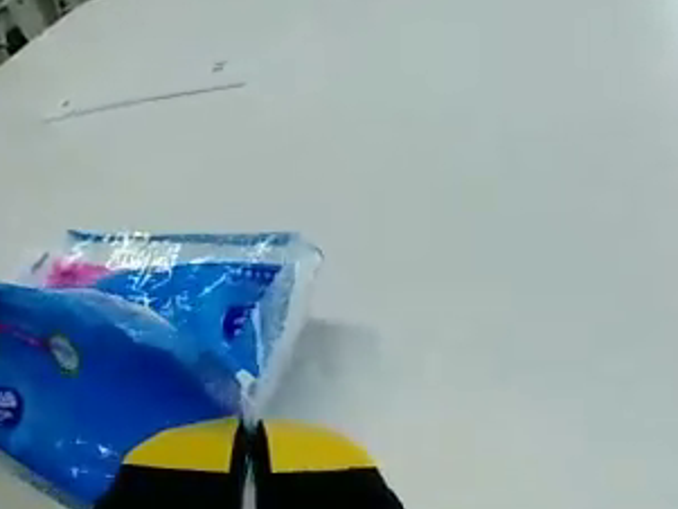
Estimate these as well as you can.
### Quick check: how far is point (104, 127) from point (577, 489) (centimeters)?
40.7 centimetres

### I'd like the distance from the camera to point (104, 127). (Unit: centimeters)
36.0 centimetres

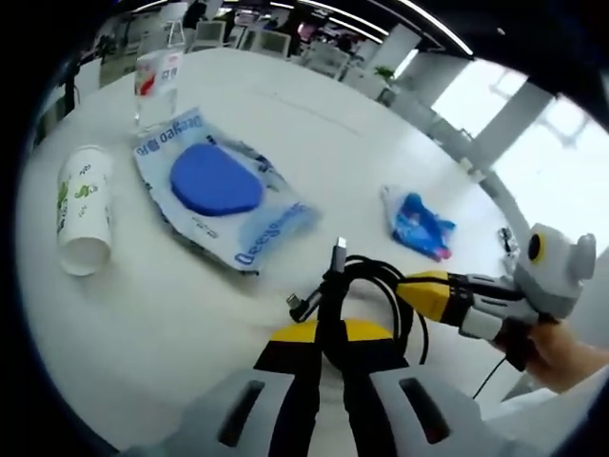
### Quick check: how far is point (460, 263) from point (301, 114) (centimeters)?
41.5 centimetres

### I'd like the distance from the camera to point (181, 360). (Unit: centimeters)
8.9 centimetres

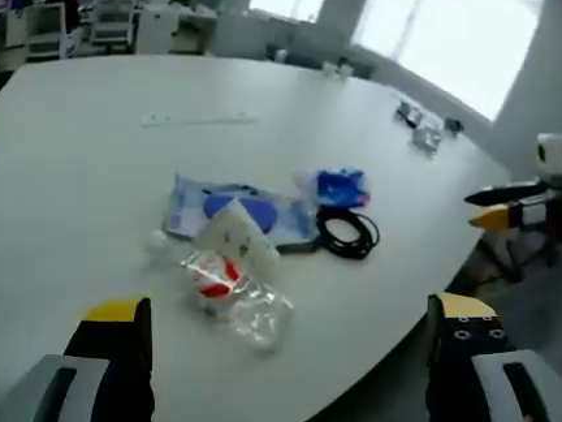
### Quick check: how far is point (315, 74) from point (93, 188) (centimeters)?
124.7 centimetres

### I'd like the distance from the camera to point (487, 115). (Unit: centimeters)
177.1 centimetres

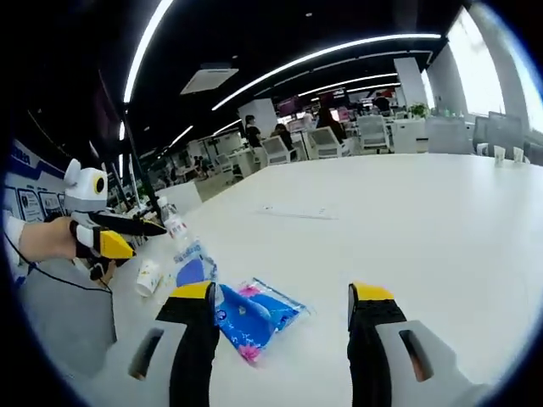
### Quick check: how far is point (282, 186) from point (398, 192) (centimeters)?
46.0 centimetres

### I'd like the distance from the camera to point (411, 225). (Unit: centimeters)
28.7 centimetres

